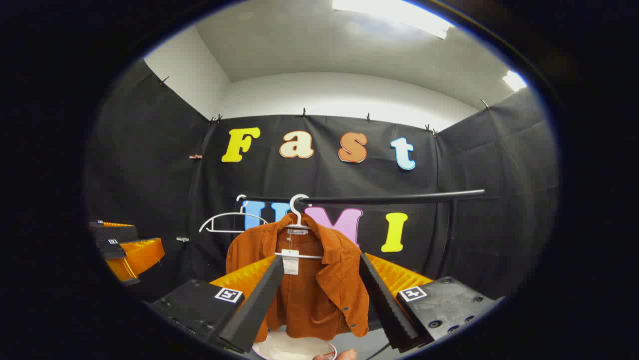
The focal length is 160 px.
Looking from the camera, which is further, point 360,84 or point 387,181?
point 360,84

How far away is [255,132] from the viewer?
110.0 cm

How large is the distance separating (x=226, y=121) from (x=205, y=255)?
122.2 centimetres

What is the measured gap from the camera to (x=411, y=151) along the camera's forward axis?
1.162 meters

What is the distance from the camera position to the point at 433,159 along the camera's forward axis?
114.7 cm

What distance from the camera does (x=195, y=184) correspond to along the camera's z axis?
91.5cm

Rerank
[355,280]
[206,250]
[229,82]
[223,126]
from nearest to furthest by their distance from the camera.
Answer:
[355,280], [206,250], [223,126], [229,82]

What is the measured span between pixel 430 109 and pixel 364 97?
97.0 centimetres

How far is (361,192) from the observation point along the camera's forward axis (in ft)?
3.336

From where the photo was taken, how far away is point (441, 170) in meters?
1.098

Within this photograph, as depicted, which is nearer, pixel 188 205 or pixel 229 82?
pixel 188 205

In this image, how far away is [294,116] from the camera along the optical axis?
1194mm

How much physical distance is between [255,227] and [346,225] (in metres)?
0.628

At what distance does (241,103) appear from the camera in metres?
1.439

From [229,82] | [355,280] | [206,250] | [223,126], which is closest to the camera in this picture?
[355,280]

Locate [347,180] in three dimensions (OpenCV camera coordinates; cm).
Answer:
(17.6, -2.8, 104.0)

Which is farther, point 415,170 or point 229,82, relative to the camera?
point 229,82

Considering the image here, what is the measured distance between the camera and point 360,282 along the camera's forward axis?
39.4cm

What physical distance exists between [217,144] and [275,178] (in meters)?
0.612

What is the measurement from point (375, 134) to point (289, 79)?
144.8cm

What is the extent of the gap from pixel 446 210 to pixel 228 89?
279.6 centimetres

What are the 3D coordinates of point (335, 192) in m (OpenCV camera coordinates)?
(0.094, 0.059, 1.007)

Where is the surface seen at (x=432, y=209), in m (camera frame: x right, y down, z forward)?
(0.826, 0.216, 0.959)
